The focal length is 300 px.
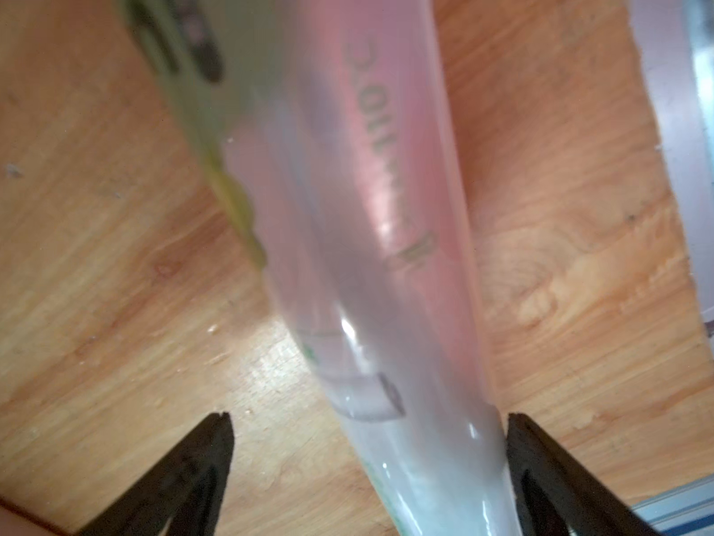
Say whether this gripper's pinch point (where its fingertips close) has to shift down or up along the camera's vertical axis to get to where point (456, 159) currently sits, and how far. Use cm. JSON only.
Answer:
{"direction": "up", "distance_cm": 7.9}

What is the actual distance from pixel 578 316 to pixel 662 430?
0.095m

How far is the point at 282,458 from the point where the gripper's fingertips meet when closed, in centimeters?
8.0

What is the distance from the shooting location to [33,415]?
139 mm

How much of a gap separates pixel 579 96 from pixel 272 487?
0.203 metres

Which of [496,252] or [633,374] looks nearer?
[496,252]

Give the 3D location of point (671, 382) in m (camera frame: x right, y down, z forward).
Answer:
(0.143, 0.048, 0.128)

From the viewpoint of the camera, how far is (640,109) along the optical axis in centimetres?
7.9

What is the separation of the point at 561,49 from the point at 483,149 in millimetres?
28

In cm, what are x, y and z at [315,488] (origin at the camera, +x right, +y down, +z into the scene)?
(-2.1, 11.0, 16.4)

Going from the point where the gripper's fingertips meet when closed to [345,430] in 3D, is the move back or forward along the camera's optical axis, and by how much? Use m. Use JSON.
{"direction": "forward", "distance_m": 0.038}

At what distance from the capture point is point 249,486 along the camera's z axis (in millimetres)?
163

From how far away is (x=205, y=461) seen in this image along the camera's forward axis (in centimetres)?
8.5

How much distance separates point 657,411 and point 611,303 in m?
0.076

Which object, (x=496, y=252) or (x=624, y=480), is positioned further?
(x=624, y=480)

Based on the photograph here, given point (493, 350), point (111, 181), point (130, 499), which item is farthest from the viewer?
point (493, 350)

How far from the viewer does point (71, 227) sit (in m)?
0.099

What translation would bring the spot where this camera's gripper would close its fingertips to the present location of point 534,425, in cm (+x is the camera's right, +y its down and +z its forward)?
(4.4, -0.7, -1.3)

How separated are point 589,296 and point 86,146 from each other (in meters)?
0.168

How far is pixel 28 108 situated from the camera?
3.28 inches

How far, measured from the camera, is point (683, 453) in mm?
151

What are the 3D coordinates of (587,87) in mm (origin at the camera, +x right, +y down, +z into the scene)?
(63, -46, 77)

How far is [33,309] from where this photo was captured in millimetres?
113

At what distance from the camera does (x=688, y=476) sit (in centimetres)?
16.0

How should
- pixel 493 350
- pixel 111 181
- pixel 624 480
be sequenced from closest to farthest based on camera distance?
pixel 111 181, pixel 493 350, pixel 624 480
